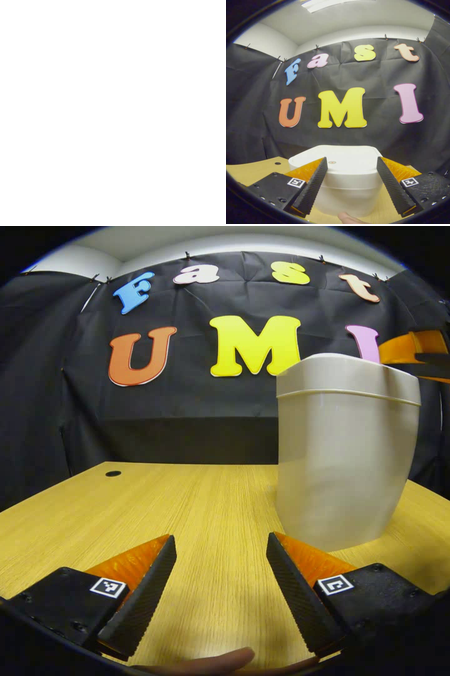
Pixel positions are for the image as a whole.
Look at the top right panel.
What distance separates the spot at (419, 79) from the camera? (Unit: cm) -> 48.8 cm from the camera.
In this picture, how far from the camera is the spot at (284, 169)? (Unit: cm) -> The depth is 54.9 cm.
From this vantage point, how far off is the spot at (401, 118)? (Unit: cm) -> 51.0 cm from the camera.
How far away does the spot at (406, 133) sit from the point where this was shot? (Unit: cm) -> 49.2 cm, roughly.
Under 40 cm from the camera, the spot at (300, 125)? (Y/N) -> N.
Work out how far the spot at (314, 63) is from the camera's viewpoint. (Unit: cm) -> The camera is 85.1 cm from the spot at (314, 63).
